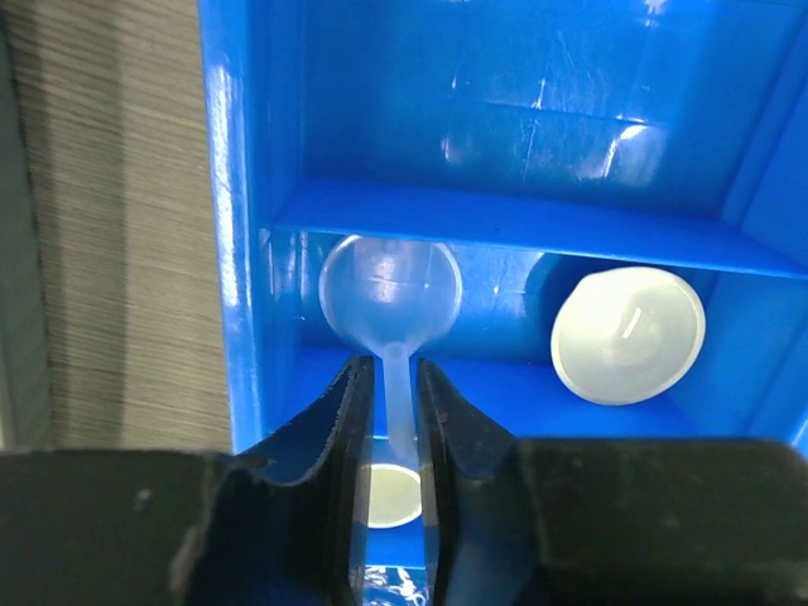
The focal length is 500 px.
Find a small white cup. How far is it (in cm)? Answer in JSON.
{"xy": [626, 337], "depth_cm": 21.7}
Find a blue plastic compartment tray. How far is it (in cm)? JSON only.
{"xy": [559, 139], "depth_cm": 19.8}
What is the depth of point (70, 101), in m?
0.188
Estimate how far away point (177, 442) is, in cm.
27.2
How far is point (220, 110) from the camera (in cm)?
11.2
